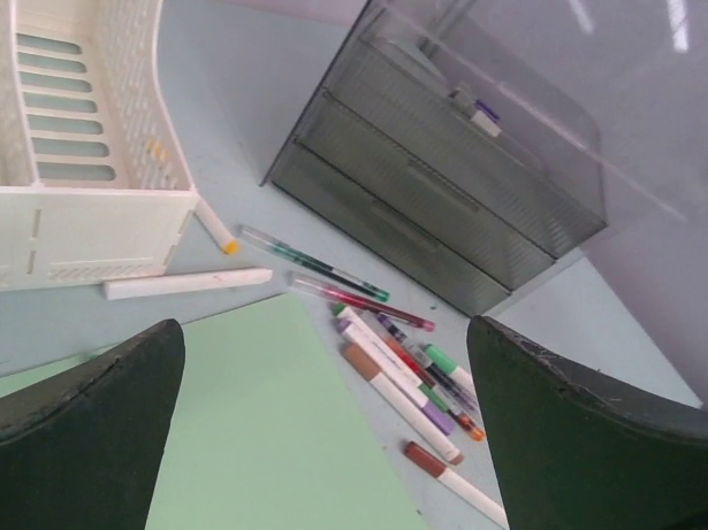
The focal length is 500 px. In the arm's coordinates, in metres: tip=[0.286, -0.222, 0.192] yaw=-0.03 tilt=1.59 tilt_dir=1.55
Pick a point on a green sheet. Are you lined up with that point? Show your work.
Green sheet: at (276, 470)
Where the gripper would land if it went straight down: (165, 490)
Offset right in the image ≈ 0.064 m
Offset up in the image ≈ 0.021 m
Image right, in the arm's axes = (cos(yaw), sin(yaw)) = (cos(-0.03), sin(-0.03)) = (1.000, -0.030)
Image up, in the arm's axes = (-sin(yaw), cos(yaw)) = (0.030, 1.000)
Move = offset right · image right + offset up · image up = 0.064 · (1.000, -0.030) + 0.021 · (0.030, 1.000) = (0.065, 0.019) m
New position = tip + move = (0.286, -0.222) + (0.065, 0.019) = (0.351, -0.203) m
Length of the move = √(0.065² + 0.019²) = 0.068 m
Lined up (within 0.02 m)? 0.068 ≥ 0.02, so no
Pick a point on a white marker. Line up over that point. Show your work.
White marker: at (360, 361)
Where the gripper would land if it went straight down: (165, 490)
Offset right in the image ≈ 0.126 m
Offset up in the image ≈ 0.112 m
Image right, in the arm's axes = (cos(yaw), sin(yaw)) = (cos(-0.03), sin(-0.03)) = (1.000, -0.030)
Image up, in the arm's axes = (-sin(yaw), cos(yaw)) = (0.030, 1.000)
Move = offset right · image right + offset up · image up = 0.126 · (1.000, -0.030) + 0.112 · (0.030, 1.000) = (0.129, 0.108) m
New position = tip + move = (0.286, -0.222) + (0.129, 0.108) = (0.415, -0.114) m
Length of the move = √(0.129² + 0.108²) = 0.168 m
Already lined up (within 0.02 m)? 0.168 ≥ 0.02, so no
